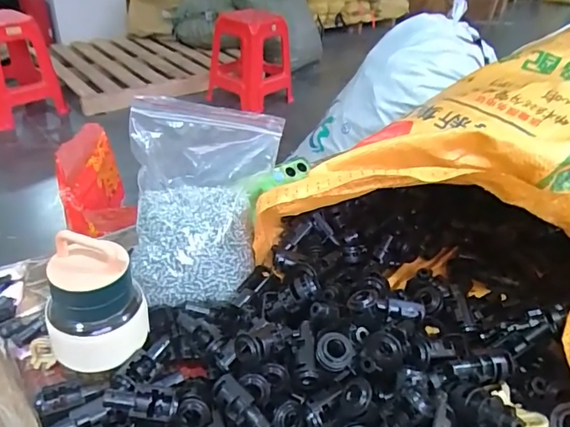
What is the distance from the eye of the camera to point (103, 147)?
2.762 ft

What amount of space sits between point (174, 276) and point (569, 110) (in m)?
0.51

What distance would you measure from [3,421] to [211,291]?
191 mm

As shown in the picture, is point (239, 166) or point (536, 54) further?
point (536, 54)

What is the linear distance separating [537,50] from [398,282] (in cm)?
40.1

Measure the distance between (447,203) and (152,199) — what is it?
411 millimetres

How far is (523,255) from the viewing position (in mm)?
567

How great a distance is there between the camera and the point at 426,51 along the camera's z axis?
1.04m

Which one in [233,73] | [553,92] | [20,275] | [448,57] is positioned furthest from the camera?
[233,73]

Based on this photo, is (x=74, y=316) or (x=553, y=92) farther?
(x=553, y=92)

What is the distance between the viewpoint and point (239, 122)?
19.43 inches

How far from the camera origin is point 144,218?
453 millimetres

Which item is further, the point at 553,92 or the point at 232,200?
the point at 553,92

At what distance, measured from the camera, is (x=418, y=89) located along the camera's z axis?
1.01 metres

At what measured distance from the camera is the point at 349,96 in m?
1.14

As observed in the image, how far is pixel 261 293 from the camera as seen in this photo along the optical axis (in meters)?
0.44

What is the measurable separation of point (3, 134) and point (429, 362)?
2.60 metres

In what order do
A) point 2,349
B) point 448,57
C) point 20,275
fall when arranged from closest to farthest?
point 2,349 < point 20,275 < point 448,57

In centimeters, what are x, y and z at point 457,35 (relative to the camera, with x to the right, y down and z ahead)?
(39.3, -40.8, 108.1)

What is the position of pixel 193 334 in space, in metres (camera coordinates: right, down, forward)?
(-0.081, 0.107, 0.413)

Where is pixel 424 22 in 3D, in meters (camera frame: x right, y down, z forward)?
(0.329, -0.454, 1.120)

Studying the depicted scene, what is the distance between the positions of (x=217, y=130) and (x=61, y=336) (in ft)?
0.79

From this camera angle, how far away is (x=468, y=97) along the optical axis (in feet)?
2.06
